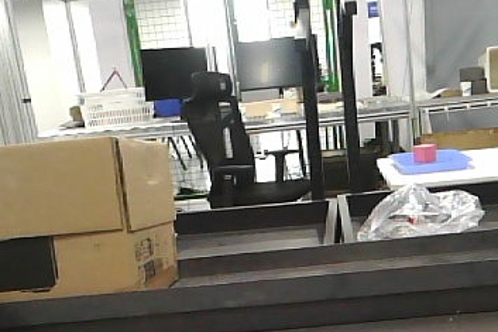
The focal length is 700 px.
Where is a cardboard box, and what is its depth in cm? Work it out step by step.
Position in the image: (59, 219)
Opposite edges: (4, 147), (18, 298)
Size in pixels = sqrt((18 - 4)^2 + (298 - 147)^2) = 152 px
Actual size ≈ 21.0 cm
Depth = focal length * actual size / size in pixels = 700 * 21.0 / 152 = 96.7 cm
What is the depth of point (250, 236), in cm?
170.5
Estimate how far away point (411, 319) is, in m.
0.95
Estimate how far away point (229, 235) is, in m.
1.75
